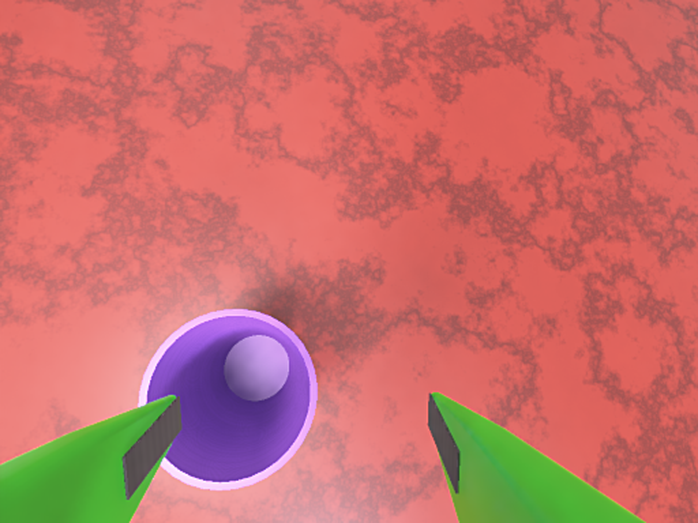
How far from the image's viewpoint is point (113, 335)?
256 millimetres

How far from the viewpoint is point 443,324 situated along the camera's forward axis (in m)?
0.297

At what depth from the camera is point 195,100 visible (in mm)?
300

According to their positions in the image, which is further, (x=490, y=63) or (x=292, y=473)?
(x=490, y=63)

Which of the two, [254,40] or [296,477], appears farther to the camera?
[254,40]

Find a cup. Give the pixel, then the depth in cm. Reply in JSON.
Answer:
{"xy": [233, 397], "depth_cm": 25.1}

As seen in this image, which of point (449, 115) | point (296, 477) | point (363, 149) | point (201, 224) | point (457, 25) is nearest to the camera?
point (296, 477)

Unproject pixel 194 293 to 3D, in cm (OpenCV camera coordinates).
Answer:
(-12.2, 2.5, 27.0)

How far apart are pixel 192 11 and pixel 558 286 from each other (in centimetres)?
42.3

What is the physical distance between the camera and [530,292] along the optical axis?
0.315m

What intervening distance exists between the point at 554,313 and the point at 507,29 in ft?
0.994

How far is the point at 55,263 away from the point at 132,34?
0.208 meters

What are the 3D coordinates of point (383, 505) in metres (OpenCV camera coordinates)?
(0.027, 0.187, 0.263)

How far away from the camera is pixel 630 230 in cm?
34.5

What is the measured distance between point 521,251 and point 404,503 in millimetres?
236

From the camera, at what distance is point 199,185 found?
0.941 ft

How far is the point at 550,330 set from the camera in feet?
1.021

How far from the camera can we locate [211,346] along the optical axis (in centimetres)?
21.4
